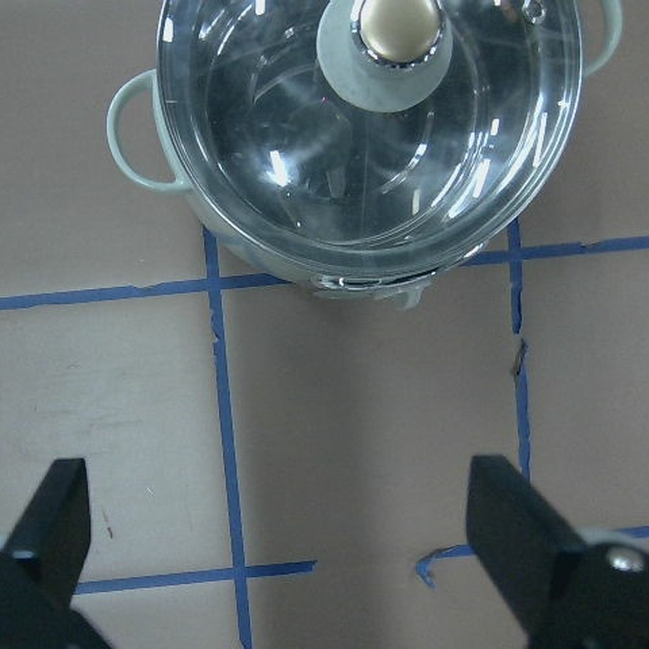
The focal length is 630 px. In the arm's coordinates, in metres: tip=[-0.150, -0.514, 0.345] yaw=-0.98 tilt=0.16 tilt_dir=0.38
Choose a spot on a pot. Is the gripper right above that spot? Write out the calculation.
Pot: pixel (353, 142)
Spot straight below the gripper: (241, 350)
Offset right in the image ≈ 0.079 m
Offset up in the image ≈ 0.150 m
Image right, in the arm's axes = (cos(yaw), sin(yaw)) = (cos(-0.98), sin(-0.98)) = (0.557, -0.830)
Image up, in the arm's axes = (-sin(yaw), cos(yaw)) = (0.830, 0.557)
Move = offset right × image right + offset up × image up = 0.079 × (0.557, -0.830) + 0.150 × (0.830, 0.557) = (0.169, 0.018) m
New position = tip + move = (-0.150, -0.514) + (0.169, 0.018) = (0.019, -0.496) m
Length of the move = √(0.169² + 0.018²) = 0.170 m
Lined up (within 0.02 m)? 0.170 ≥ 0.02, so no
